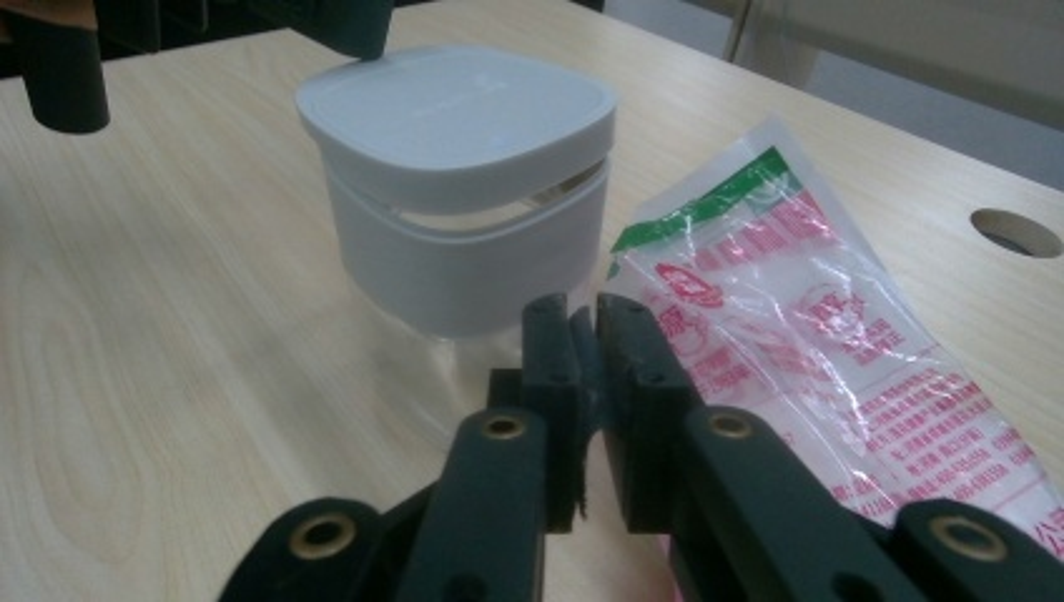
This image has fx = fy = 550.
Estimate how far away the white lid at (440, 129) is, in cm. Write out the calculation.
Real span ≈ 8.0 cm
Endpoints: (309, 129), (611, 129)
Span in pixels = 611 - 309 = 302 px
Depth = focal length · real span / span in pixels = 550 · 8.0 / 302 = 14.6 cm
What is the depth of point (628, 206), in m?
0.33
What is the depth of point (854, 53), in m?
1.47
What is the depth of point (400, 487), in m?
0.19
